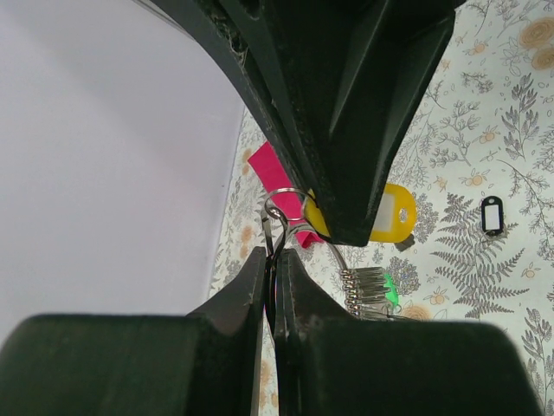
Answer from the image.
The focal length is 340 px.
If the black-framed key tag at (491, 205) were in the middle of the frame, which direction, right or left, would the camera turn to put the yellow key tag at (396, 212) there instead?
Left
If you cropped inward from the right edge of this photo, which would be cut off first, the yellow key tag at (396, 212) or the black-framed key tag at (491, 205)?
The black-framed key tag
